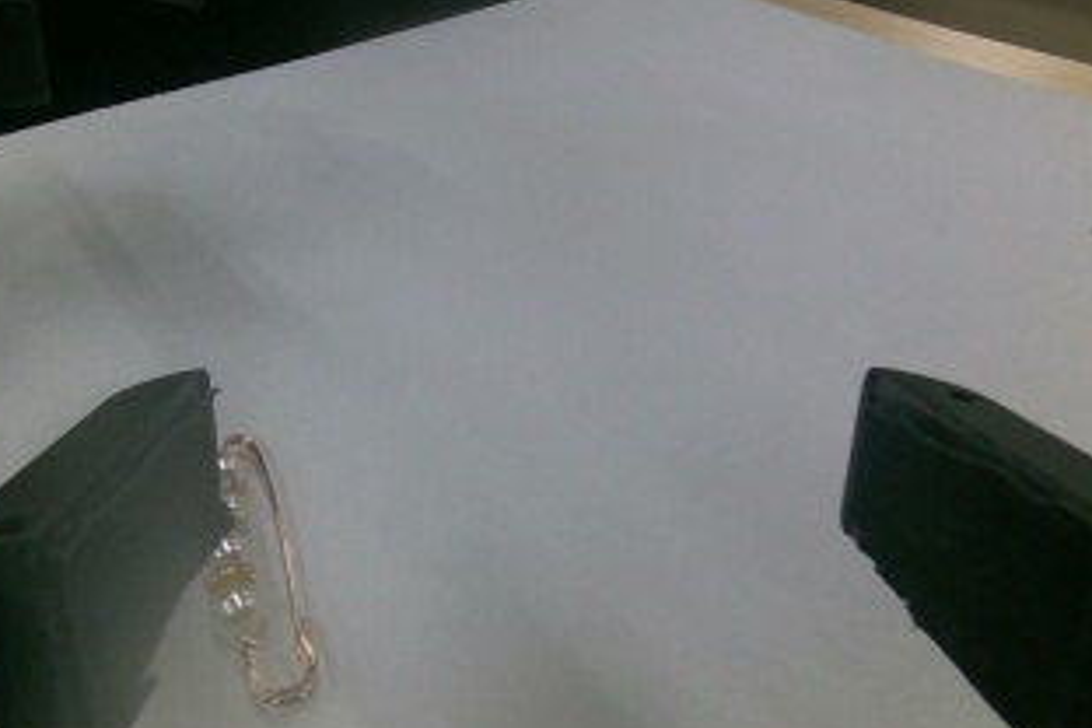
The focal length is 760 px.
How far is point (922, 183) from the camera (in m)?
0.29
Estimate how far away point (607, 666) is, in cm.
15.8
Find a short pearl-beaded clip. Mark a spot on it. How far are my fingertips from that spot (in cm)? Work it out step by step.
Where the fingertips would meet: at (524, 400), depth ≈ 11.2 cm
Short pearl-beaded clip: at (236, 579), depth ≈ 17.9 cm
Forward = object depth - fingertip depth = 17.9 - 11.2 = 6.7 cm
Right of the fingertips ≈ -6.2 cm
Down from the fingertips ≈ 4.6 cm
Total distance = sqrt(forward^2 + right^2 + down^2) = sqrt(6.7^2 + (-6.2)^2 + 4.6^2) = 10.2 cm
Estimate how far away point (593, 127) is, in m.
0.34
